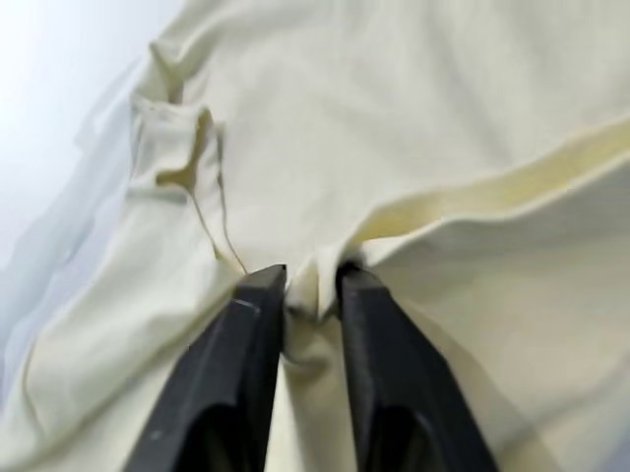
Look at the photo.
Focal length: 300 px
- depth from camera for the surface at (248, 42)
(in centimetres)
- 20.0 cm.
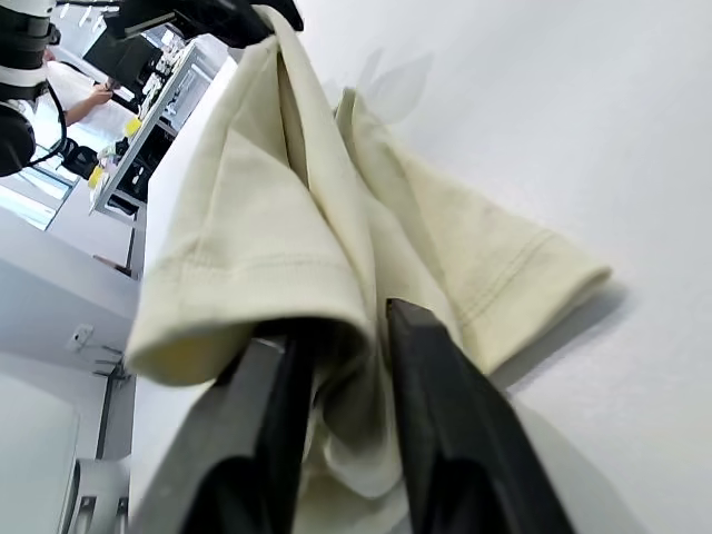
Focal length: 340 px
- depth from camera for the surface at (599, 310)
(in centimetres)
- 9.7 cm.
